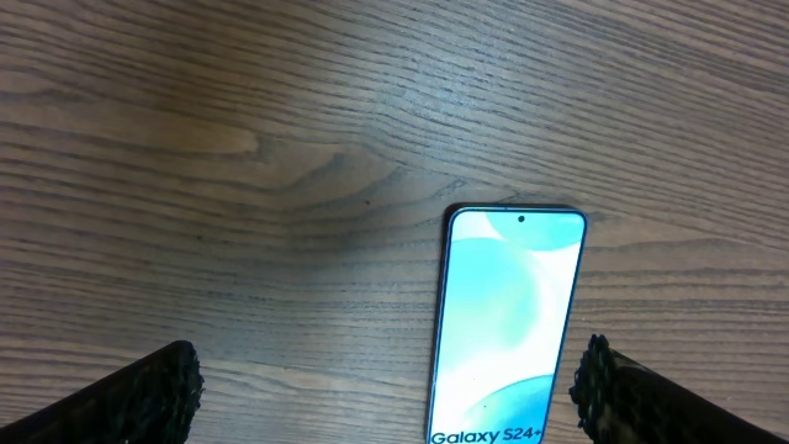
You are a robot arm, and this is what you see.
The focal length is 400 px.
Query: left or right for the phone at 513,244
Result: right
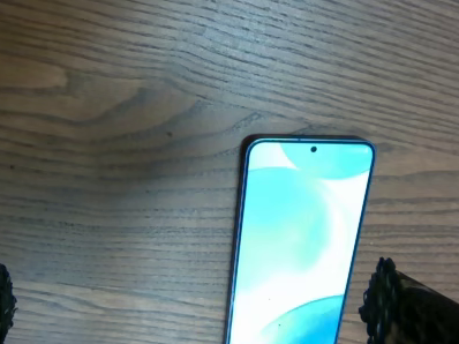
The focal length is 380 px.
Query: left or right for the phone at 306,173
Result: right
